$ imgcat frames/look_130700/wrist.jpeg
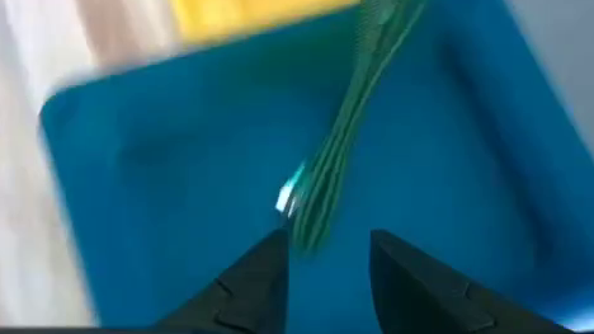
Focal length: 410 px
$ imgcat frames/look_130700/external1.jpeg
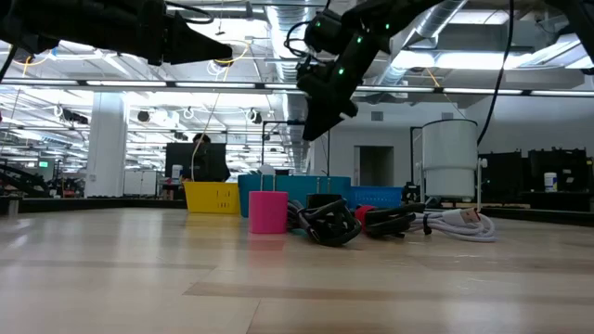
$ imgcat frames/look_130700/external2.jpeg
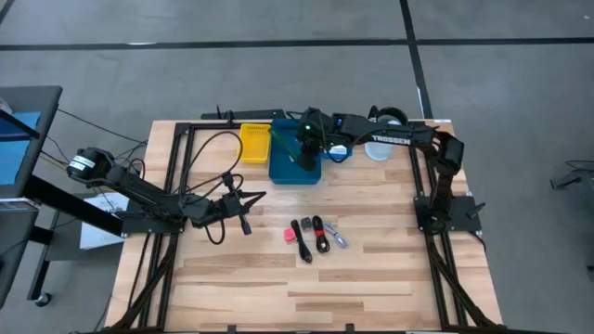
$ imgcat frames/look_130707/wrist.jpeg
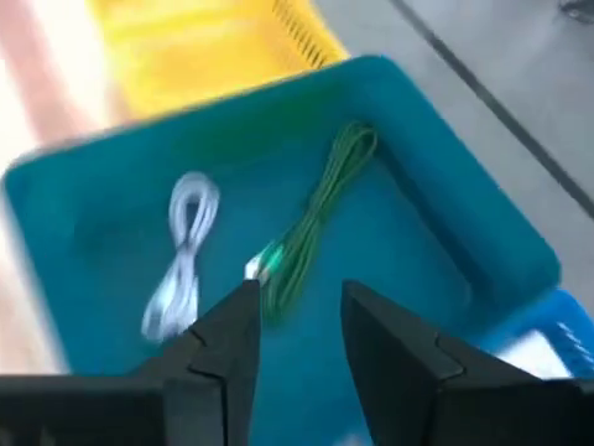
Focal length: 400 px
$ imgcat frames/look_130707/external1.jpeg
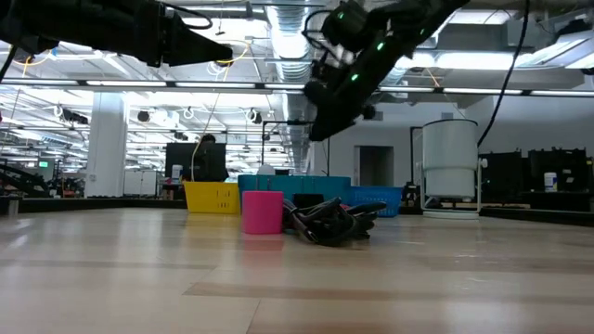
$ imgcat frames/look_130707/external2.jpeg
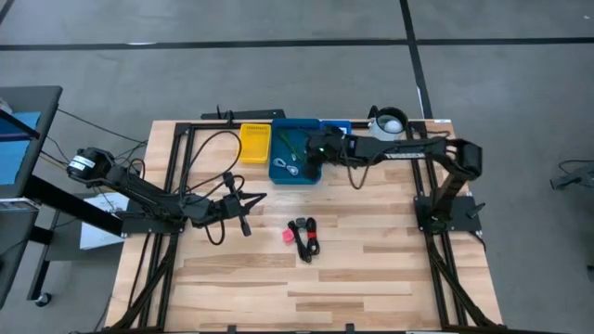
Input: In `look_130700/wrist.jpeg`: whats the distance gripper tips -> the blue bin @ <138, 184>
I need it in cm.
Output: about 17.4 cm
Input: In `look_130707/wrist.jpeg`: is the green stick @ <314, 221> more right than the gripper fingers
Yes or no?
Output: yes
